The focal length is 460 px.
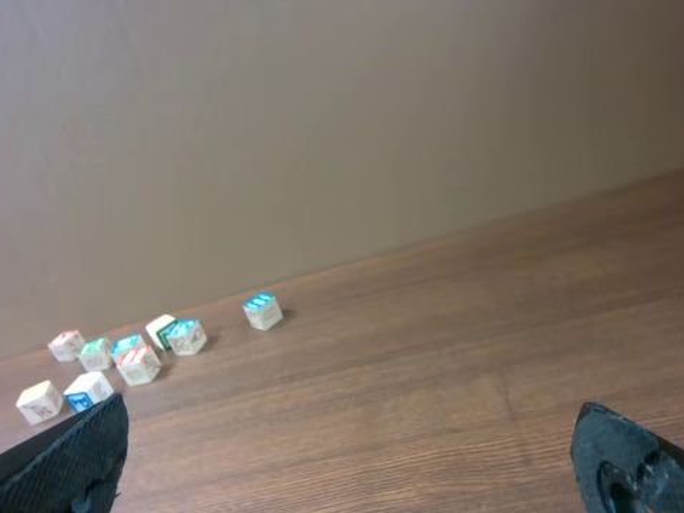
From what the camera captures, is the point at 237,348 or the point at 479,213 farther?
the point at 479,213

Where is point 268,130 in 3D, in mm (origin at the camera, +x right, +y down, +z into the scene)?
(-91, -157, 575)

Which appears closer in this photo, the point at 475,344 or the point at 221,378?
the point at 475,344

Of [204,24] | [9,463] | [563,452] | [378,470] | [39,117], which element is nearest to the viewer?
[9,463]

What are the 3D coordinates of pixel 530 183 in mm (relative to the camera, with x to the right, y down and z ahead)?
(250, -97, 605)

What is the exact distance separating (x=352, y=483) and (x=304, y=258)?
374 mm

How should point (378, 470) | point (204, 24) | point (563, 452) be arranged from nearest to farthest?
point (563, 452) < point (378, 470) < point (204, 24)

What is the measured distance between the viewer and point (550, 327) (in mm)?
395

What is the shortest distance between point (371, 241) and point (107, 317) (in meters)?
0.406

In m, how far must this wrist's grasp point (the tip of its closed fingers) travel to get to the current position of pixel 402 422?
0.274

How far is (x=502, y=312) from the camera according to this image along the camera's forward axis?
1.428ft

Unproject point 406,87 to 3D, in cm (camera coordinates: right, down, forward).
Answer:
(7.9, -20.4, 55.4)

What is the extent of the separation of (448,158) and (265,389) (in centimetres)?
36.0

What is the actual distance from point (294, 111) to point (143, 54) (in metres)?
0.184

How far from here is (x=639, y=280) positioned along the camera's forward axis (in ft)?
1.358

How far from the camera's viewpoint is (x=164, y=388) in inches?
19.58

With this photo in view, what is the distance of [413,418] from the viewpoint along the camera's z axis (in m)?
0.351

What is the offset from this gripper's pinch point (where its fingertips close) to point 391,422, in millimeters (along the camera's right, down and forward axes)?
(36, 93, 258)

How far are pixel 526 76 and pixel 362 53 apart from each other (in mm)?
199

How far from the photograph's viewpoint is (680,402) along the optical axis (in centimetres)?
29.0

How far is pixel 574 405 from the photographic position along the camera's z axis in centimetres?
31.4

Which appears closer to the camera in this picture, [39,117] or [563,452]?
[563,452]

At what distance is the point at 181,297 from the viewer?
2.217 feet

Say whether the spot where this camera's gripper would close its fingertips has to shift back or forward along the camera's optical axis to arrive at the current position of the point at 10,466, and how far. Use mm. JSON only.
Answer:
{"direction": "back", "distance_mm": 29}

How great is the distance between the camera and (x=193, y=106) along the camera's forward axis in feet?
1.844

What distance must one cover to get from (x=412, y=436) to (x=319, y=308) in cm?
23.9

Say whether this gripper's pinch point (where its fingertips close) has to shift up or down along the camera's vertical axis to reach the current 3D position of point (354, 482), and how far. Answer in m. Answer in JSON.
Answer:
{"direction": "down", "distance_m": 0.119}
